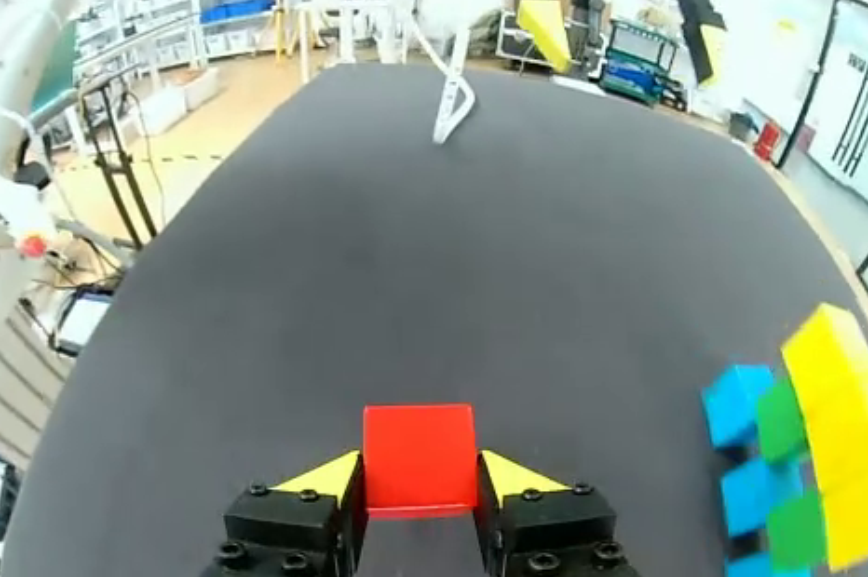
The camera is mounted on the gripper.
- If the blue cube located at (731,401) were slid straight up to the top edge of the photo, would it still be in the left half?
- no
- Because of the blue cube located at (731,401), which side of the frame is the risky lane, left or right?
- right
